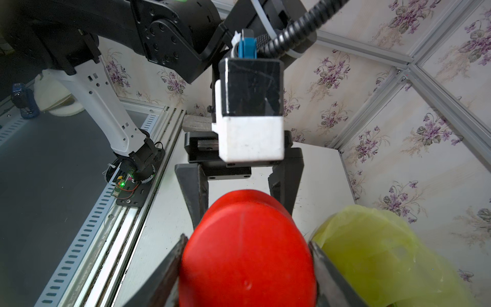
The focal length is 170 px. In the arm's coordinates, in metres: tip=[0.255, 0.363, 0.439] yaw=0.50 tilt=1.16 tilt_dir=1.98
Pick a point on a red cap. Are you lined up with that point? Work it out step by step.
Red cap: at (246, 264)
Where the gripper would land if it went straight down: (248, 250)
Offset right in the image ≈ -0.005 m
Offset up in the image ≈ -0.010 m
Image right, in the arm's axes = (cos(yaw), sin(yaw)) = (cos(0.50), sin(0.50)) = (0.878, 0.479)
Image up, in the arm's axes = (-sin(yaw), cos(yaw)) = (-0.479, 0.878)
Move = offset right · image right + offset up · image up = -0.005 · (0.878, 0.479) + (-0.010) · (-0.479, 0.878) = (0.000, -0.011) m
New position = tip + move = (0.255, 0.363) + (0.000, -0.011) = (0.255, 0.352) m
Length of the move = √(0.000² + (-0.011)²) = 0.011 m
Lined up (within 0.02 m)? 0.011 < 0.02, so yes
